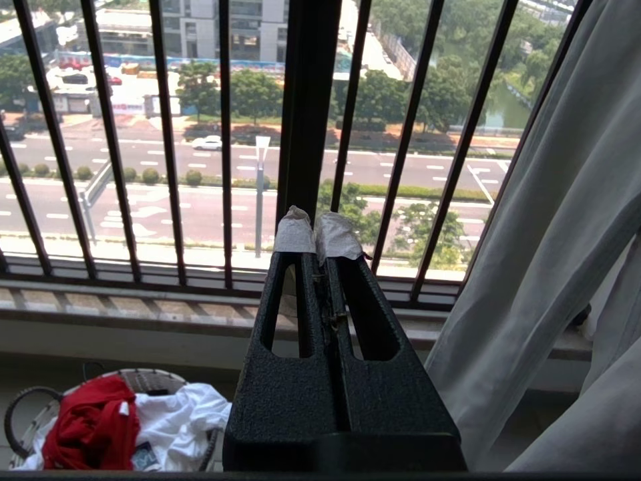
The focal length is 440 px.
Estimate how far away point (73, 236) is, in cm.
118.7
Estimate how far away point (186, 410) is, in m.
0.825
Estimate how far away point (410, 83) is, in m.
0.853
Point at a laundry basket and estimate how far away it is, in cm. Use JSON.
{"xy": [145, 379], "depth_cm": 91.7}
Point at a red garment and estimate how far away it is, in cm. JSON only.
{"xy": [89, 443], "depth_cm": 71.3}
